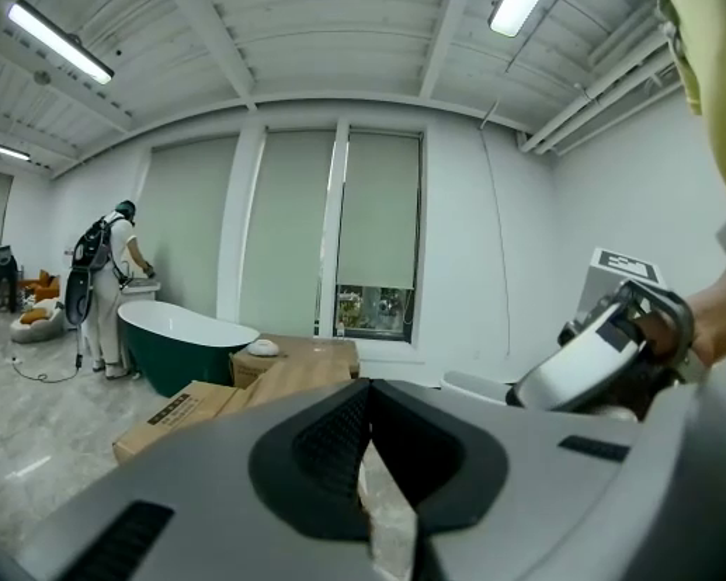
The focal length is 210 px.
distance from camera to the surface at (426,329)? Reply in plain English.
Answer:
I'd say 181 centimeters.
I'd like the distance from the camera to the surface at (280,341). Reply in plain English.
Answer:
That's 143 centimeters.
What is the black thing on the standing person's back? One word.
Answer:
Backpack
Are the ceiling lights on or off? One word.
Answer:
On
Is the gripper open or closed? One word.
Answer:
Closed
